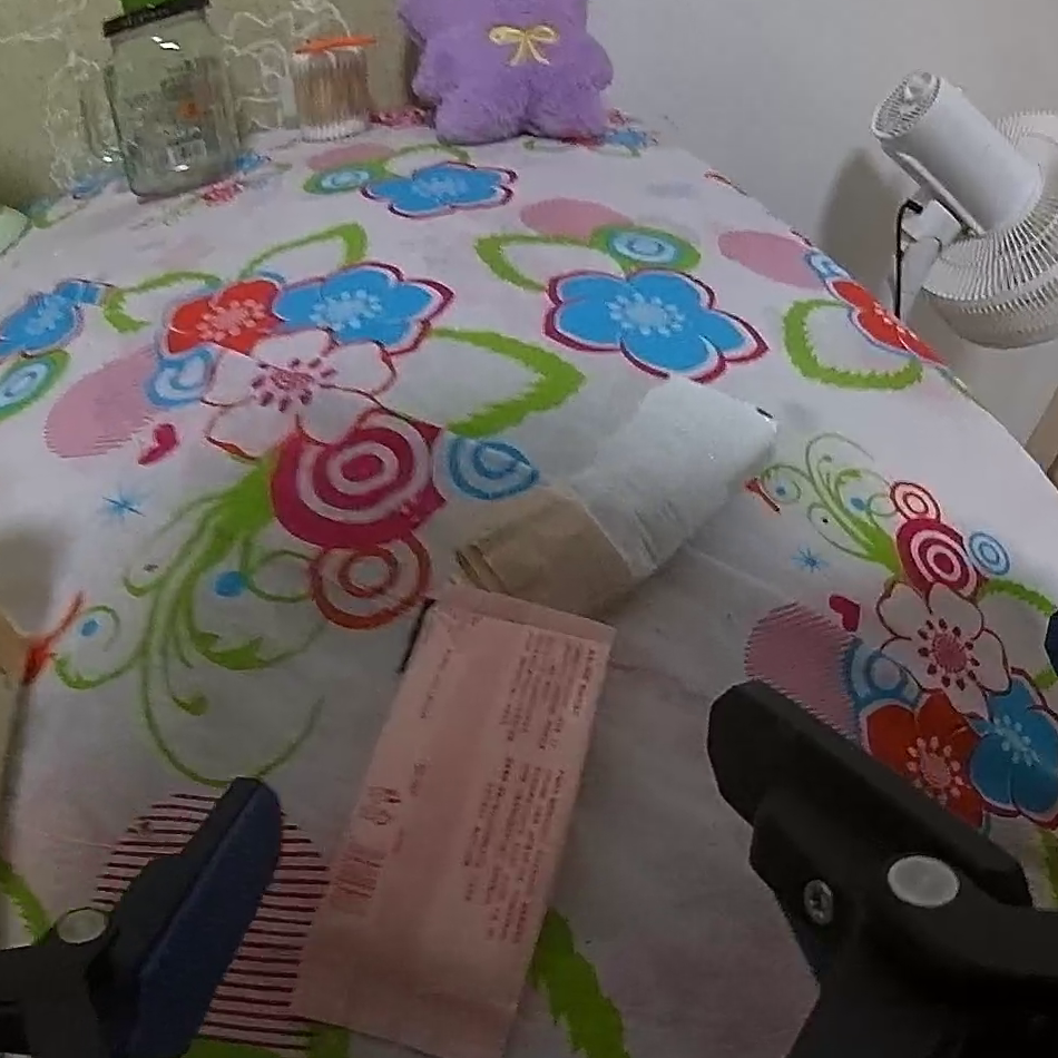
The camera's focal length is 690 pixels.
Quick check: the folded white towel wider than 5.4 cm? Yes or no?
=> No.
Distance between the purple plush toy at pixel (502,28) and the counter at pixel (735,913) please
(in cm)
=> 49.0 cm.
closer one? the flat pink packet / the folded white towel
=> The flat pink packet.
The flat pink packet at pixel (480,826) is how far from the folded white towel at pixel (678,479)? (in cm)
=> 9.5 cm.
